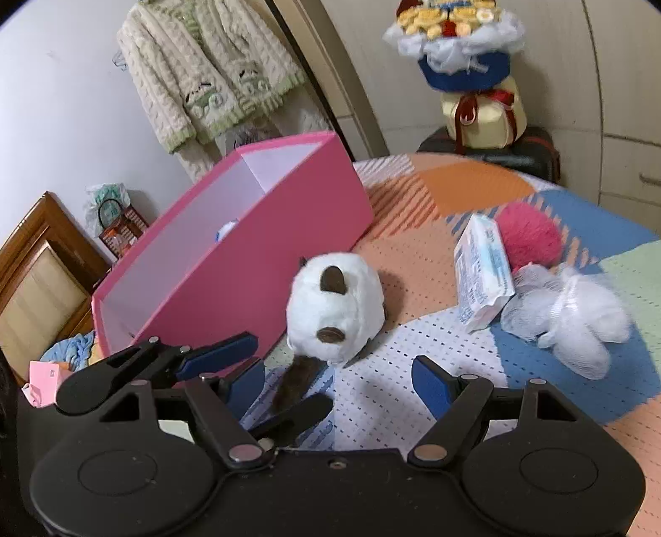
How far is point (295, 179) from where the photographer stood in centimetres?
25.7

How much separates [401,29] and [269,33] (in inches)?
25.49

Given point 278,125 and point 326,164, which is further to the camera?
point 278,125

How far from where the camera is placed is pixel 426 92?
77.8cm

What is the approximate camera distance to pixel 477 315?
0.188 meters

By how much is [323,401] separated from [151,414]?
10.2 cm

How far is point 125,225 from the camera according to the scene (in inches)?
44.86

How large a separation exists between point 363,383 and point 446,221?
18.6 cm

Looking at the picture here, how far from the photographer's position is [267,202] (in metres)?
0.243

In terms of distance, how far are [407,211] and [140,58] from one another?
100.8 cm

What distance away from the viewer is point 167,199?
1455mm

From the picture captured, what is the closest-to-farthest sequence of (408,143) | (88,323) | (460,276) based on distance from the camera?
1. (460,276)
2. (408,143)
3. (88,323)

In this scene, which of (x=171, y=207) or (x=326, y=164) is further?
(x=171, y=207)

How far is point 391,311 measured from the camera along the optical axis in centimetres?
25.1

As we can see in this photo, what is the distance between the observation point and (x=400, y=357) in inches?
8.58

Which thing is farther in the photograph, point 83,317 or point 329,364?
point 83,317

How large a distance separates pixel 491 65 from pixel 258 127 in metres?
1.169

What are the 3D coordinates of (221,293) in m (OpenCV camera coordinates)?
(-0.084, 0.018, 0.231)

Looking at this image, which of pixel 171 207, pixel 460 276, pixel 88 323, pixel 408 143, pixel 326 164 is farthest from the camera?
pixel 88 323

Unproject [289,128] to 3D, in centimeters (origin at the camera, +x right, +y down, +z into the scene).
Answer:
(-17.0, -58.1, 119.6)

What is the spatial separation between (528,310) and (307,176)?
0.204m

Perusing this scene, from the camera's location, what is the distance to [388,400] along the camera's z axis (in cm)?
19.9

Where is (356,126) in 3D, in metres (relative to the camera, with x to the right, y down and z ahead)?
(0.100, -0.571, 1.164)
